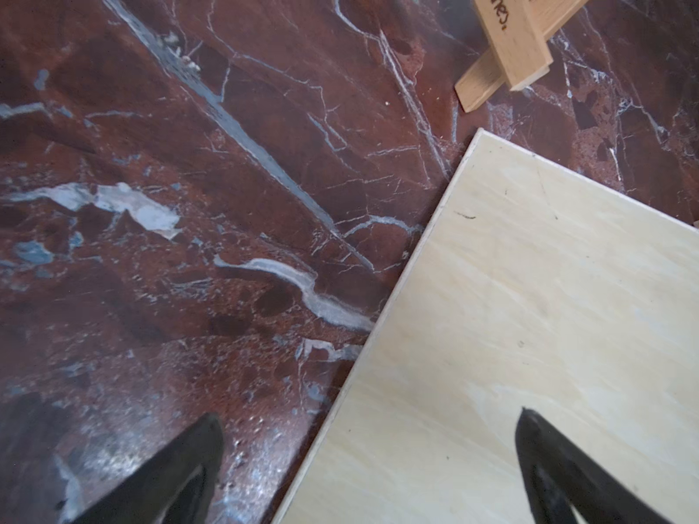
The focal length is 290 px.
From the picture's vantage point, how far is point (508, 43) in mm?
140

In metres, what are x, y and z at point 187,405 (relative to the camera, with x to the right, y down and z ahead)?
(-0.068, 0.056, 0.129)

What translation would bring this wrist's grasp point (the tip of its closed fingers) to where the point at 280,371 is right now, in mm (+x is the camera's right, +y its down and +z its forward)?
(-38, -2, 45)

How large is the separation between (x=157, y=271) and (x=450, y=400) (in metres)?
0.157

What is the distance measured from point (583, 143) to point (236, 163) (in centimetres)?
26.0

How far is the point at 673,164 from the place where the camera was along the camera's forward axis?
0.265 meters

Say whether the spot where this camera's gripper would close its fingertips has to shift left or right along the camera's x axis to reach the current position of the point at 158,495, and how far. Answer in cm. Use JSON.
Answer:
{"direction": "left", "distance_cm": 5.0}

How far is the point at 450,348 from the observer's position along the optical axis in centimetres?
16.6

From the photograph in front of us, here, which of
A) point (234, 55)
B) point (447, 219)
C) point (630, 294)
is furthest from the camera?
point (630, 294)

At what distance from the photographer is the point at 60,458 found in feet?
0.378

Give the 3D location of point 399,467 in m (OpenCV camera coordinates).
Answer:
(0.026, 0.099, 0.150)

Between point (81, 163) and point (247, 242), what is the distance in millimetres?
69

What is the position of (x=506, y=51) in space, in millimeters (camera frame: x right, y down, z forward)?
(78, -98, 141)

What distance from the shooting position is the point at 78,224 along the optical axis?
0.123m

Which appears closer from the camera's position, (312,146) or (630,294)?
(312,146)

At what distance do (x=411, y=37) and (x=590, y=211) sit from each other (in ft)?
0.564

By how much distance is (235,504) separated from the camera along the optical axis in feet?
0.428

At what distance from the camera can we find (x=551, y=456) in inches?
2.88

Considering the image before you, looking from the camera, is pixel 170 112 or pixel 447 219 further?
pixel 447 219

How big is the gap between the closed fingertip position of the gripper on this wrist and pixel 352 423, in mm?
59

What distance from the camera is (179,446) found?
0.082 meters

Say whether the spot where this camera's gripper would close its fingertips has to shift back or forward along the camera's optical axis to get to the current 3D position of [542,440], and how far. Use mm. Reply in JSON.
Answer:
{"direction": "back", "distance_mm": 18}

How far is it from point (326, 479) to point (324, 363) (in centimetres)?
5.0

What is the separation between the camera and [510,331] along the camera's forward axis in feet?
0.578

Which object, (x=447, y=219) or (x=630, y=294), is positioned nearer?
(x=447, y=219)

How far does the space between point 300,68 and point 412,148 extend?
0.074m

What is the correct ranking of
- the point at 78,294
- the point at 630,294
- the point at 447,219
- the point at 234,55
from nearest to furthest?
the point at 78,294
the point at 234,55
the point at 447,219
the point at 630,294
